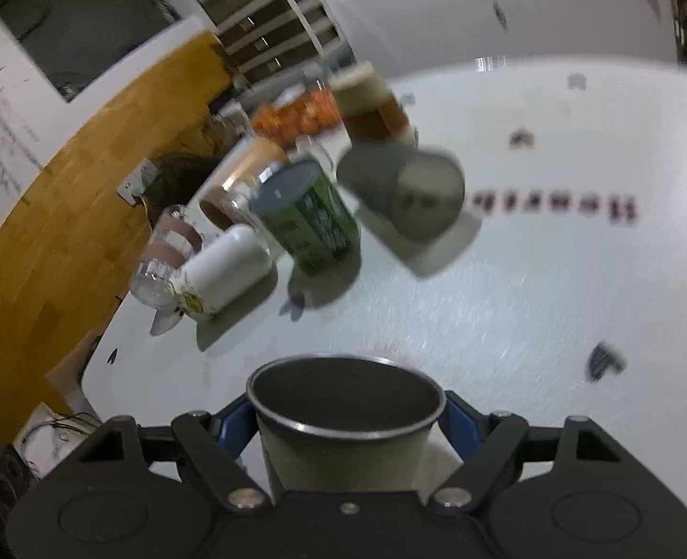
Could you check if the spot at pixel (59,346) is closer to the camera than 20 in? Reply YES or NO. NO.
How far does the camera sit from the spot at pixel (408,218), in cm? Approx. 27.1 cm.
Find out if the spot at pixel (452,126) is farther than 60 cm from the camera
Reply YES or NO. NO.
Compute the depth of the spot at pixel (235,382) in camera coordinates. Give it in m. Approx. 0.301 m.
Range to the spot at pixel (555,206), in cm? Approx. 25.0 cm.
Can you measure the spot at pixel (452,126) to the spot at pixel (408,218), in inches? Approx. 7.9 in.
